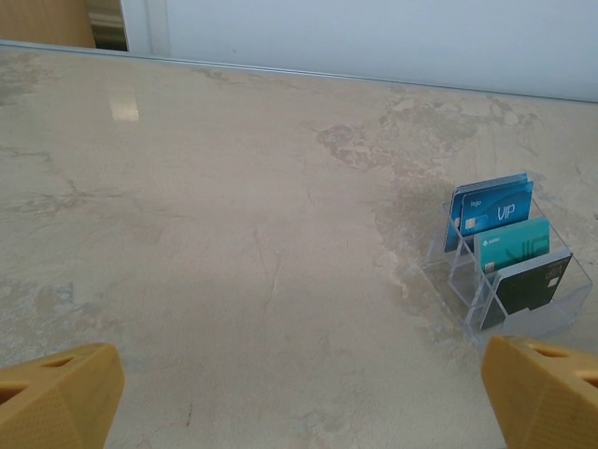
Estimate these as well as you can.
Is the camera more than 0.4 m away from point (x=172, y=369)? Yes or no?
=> No.
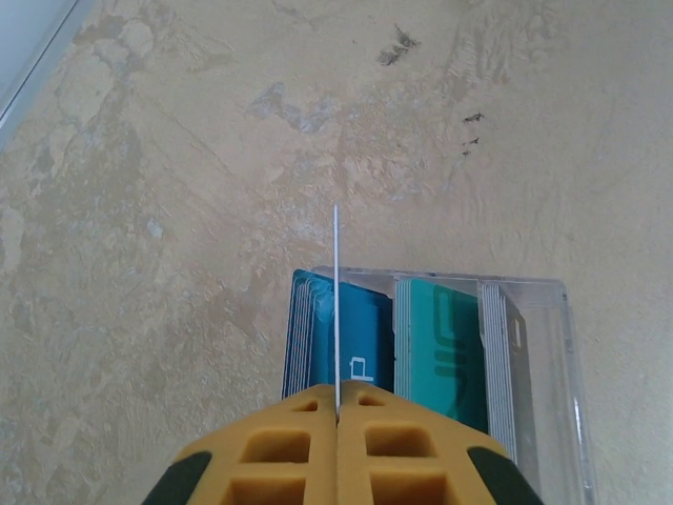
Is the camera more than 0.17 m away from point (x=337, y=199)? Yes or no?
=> Yes.
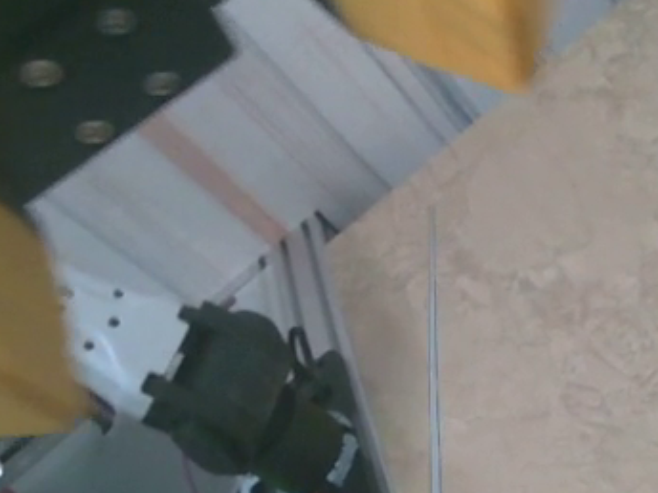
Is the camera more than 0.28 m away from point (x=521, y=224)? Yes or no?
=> Yes.
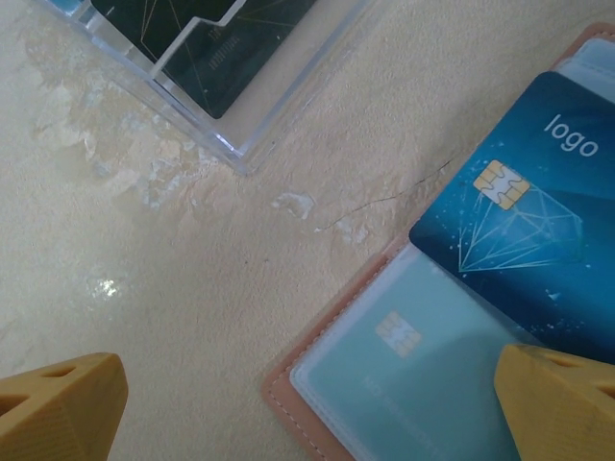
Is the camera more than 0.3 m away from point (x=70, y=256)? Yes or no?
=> No.
